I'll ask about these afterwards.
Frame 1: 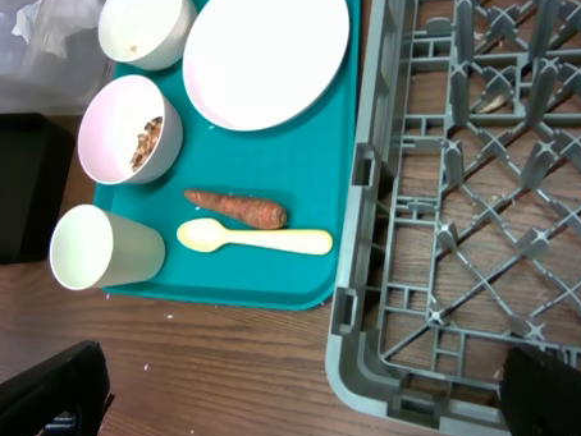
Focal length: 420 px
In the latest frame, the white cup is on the left.
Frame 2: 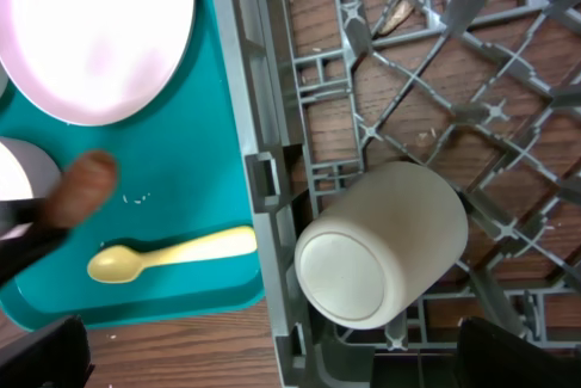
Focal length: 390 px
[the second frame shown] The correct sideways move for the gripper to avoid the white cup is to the left.
